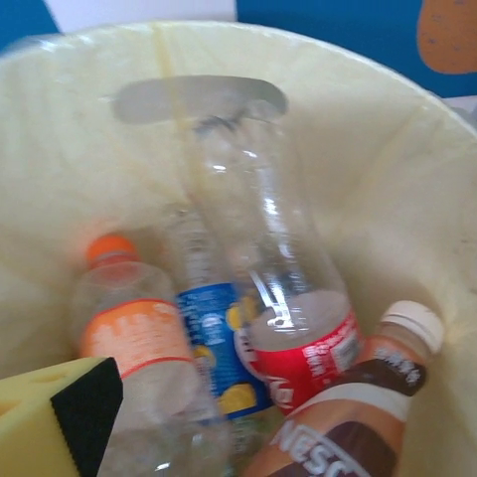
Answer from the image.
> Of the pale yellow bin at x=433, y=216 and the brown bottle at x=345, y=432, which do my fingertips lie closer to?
It's the brown bottle.
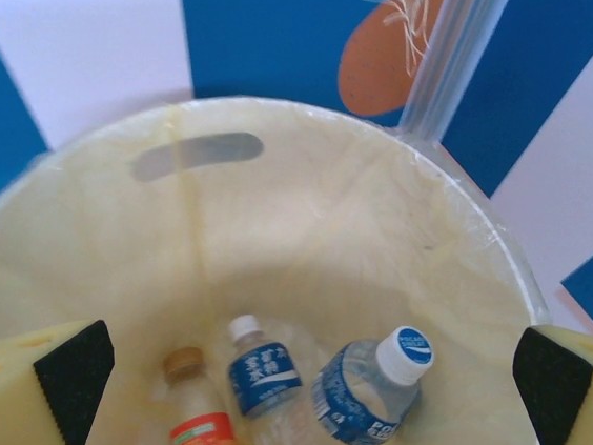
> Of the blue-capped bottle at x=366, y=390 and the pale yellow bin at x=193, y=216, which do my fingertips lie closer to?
It's the blue-capped bottle.
